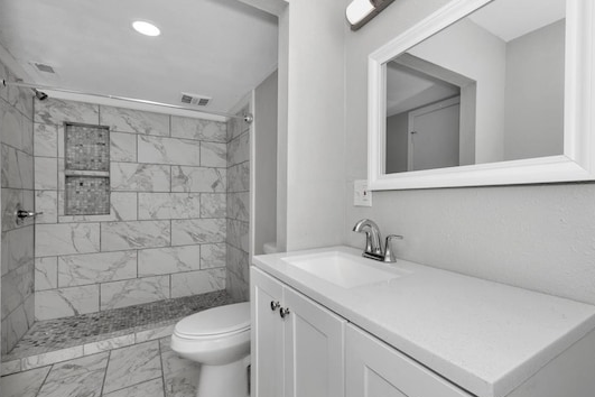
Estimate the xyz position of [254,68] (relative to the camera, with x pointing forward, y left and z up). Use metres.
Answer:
(2.23, 0.32, 1.02)

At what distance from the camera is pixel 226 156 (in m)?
3.40

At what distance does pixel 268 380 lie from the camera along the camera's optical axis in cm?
102

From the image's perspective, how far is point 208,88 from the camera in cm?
257

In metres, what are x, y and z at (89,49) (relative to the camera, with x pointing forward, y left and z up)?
(2.00, 1.41, 1.00)

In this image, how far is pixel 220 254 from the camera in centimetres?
332

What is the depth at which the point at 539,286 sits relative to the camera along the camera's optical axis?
68 centimetres

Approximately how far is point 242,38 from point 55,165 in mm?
2219

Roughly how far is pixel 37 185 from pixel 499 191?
11.5 ft

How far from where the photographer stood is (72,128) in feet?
9.14

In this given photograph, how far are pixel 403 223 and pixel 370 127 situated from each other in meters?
0.50

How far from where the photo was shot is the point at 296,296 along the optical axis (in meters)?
0.83

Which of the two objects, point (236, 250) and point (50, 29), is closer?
point (50, 29)

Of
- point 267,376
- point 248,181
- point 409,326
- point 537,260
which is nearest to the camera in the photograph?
point 409,326

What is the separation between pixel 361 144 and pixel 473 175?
0.62 m

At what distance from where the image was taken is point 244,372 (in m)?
1.57

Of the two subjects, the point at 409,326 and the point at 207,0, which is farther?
the point at 207,0

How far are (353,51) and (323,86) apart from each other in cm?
25

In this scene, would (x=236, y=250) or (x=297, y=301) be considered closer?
(x=297, y=301)

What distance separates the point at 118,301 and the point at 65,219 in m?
0.94

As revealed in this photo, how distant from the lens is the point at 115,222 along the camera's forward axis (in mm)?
2905

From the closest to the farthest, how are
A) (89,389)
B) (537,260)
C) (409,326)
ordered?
(409,326) → (537,260) → (89,389)

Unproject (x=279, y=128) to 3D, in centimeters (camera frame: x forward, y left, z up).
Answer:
(144, 8, 36)
